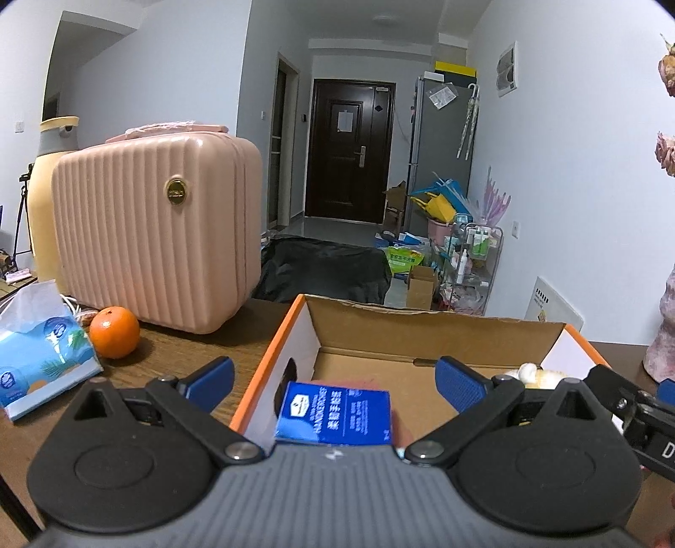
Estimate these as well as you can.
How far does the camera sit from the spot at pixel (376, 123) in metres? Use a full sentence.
Measured from the camera, the spot at pixel (376, 123) is 4.11m away.
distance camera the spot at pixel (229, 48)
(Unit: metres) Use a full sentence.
Seen from the camera, the spot at pixel (229, 48) lies at a depth of 2.01m.
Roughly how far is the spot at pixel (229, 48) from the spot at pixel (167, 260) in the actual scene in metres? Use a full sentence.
The spot at pixel (229, 48) and the spot at pixel (167, 260) are 2.67m apart.
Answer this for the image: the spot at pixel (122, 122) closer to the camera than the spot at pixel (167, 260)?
Nope.
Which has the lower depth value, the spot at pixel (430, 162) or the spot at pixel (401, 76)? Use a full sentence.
Between the spot at pixel (430, 162) and the spot at pixel (401, 76), the lens is nearest to the spot at pixel (430, 162).
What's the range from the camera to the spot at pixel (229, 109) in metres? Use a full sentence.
The distance between the lens and the spot at pixel (229, 109) is 2.22m.
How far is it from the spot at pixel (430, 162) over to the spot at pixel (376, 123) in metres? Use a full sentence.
The straight-line distance between the spot at pixel (430, 162) and the spot at pixel (376, 123) is 1.96m.
